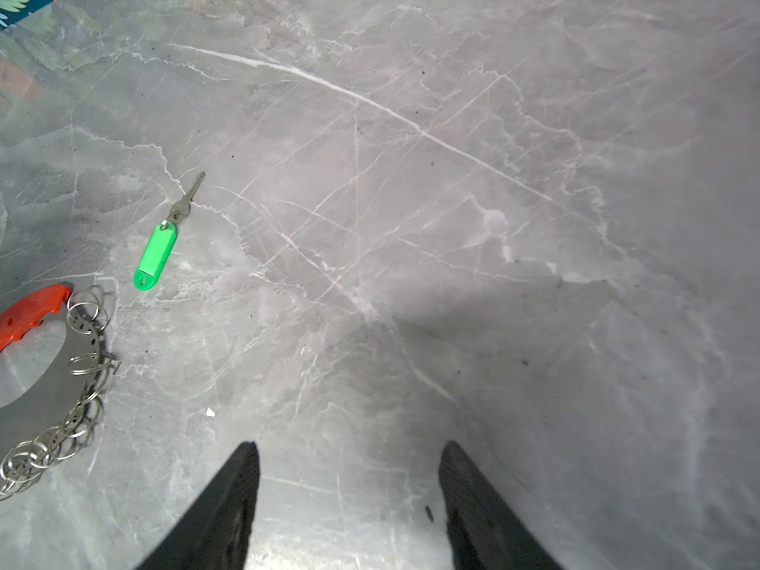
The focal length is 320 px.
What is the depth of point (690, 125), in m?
0.137
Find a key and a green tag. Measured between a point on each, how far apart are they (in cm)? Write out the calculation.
Key: at (179, 210), depth: about 22.8 cm
Green tag: at (160, 242), depth: about 22.3 cm
Gap across the image: about 2.4 cm
Depth gap = 22.8 - 22.3 = 0.5 cm
Straight-line distance = sqrt(gap across the image^2 + depth gap^2) = sqrt(2.4^2 + 0.5^2) = 2.5 cm
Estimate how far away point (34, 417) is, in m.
0.222
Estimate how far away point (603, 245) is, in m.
0.136
